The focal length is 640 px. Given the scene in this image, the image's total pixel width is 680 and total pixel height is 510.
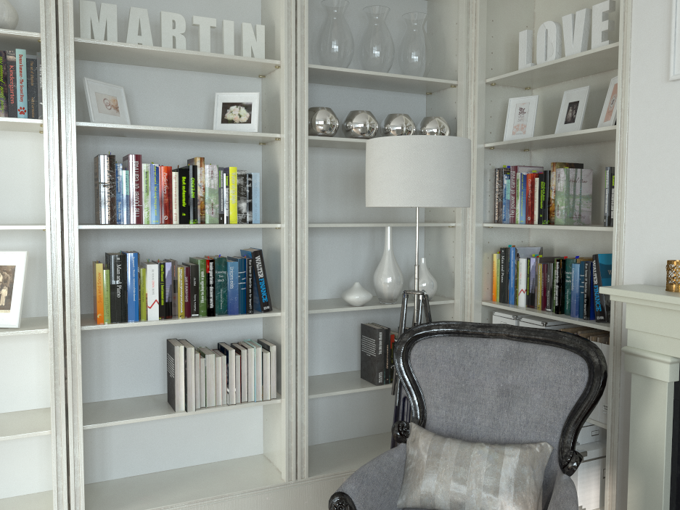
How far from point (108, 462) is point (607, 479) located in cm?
219

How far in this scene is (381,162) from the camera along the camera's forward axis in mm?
2485

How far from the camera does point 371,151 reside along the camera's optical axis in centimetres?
254

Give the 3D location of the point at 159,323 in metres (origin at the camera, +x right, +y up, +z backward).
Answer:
(-0.76, -0.29, -2.74)

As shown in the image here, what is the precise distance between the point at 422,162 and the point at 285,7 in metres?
1.02

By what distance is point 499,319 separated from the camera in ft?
10.8

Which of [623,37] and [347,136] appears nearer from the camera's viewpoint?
[623,37]

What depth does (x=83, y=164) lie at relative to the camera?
9.45ft

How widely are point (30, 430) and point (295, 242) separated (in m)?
1.33

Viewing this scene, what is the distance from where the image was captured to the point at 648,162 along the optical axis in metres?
2.36

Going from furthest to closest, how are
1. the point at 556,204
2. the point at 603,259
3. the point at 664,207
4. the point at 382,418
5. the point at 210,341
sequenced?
the point at 382,418, the point at 210,341, the point at 556,204, the point at 603,259, the point at 664,207

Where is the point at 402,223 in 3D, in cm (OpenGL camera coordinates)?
(31, 16, -323)

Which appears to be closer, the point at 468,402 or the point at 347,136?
the point at 468,402

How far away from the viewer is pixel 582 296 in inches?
111

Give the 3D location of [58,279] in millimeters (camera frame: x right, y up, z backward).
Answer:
(-1091, -96, -2514)

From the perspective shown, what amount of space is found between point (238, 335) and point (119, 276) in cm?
76

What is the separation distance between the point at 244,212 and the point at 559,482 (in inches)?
66.7

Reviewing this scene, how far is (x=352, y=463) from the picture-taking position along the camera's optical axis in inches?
126

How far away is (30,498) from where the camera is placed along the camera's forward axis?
9.28 feet

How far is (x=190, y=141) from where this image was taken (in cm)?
308

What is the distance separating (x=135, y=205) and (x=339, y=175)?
3.73 ft

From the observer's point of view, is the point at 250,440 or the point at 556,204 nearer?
the point at 556,204

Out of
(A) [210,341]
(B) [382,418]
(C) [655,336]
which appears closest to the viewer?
(C) [655,336]
